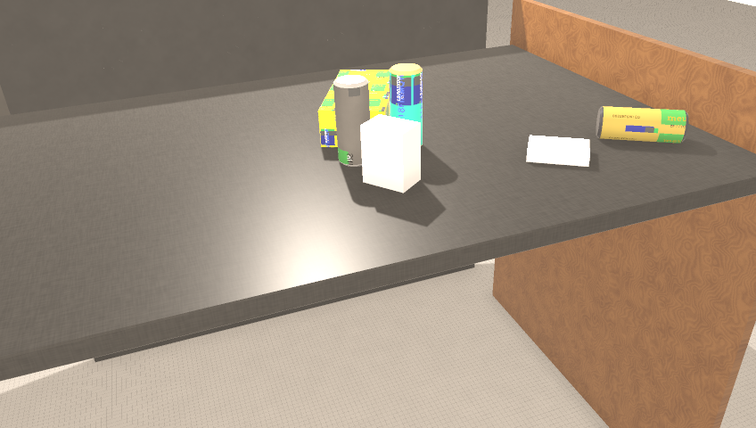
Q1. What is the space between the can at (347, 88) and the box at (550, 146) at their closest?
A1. 24.3 cm

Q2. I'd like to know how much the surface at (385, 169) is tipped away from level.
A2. 90 deg

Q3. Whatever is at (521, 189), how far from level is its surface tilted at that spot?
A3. 0 deg

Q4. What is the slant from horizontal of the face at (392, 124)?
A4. 0 deg

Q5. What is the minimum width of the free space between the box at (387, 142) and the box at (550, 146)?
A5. 17.5 cm

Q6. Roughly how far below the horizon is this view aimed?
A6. 30 deg

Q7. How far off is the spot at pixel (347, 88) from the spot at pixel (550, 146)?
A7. 32.9 cm

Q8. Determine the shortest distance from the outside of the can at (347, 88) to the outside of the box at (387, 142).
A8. 2.9 cm

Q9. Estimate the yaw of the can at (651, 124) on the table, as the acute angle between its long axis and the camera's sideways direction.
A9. 14 deg

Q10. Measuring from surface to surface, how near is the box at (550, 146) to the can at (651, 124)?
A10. 3.8 cm

